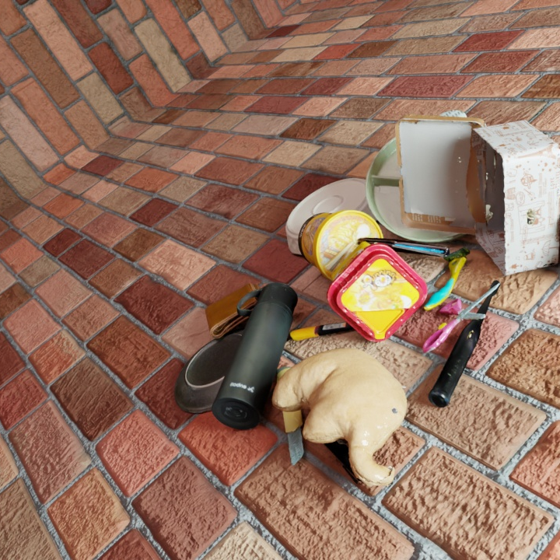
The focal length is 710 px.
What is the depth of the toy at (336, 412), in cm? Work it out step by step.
Edge pixels: (276, 383), (395, 473)
Real size across the line of sight ≈ 18.0 cm
Size in the image = √((395 - 276)² + (473 - 383)²) = 149 px
Distance from the camera = focal length · real size / size in the image = 710 · 18.0 / 149 = 85.8 cm
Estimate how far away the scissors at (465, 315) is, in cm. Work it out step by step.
Edge pixels: (422, 349), (499, 286)
Real size across the line of sight ≈ 13.0 cm
Size in the image = √((499 - 422)² + (349 - 286)²) = 99 px
Distance from the camera = focal length · real size / size in the image = 710 · 13.0 / 99 = 93.2 cm
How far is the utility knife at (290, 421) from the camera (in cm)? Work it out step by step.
Edge pixels: (285, 366), (299, 461)
Real size across the line of sight ≈ 12.9 cm
Size in the image = √((299 - 285)² + (461 - 366)²) = 96 px
Distance from the camera = focal length · real size / size in the image = 710 · 12.9 / 96 = 95.4 cm
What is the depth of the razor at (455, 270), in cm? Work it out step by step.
Edge pixels: (461, 248), (432, 309)
Real size across the line of sight ≈ 9.5 cm
Size in the image = √((461 - 432)² + (309 - 248)²) = 68 px
Distance from the camera = focal length · real size / size in the image = 710 · 9.5 / 68 = 99.2 cm
